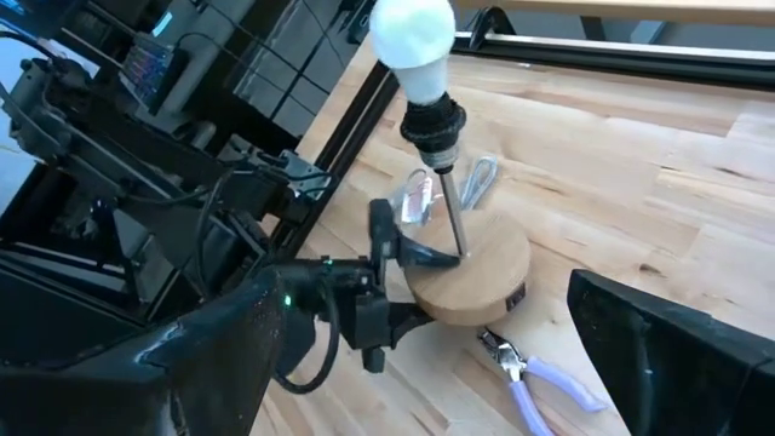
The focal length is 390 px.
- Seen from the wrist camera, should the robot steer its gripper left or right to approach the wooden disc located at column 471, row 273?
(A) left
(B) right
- B
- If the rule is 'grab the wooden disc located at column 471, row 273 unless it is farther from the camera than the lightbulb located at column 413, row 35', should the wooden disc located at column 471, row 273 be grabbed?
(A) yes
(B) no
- B
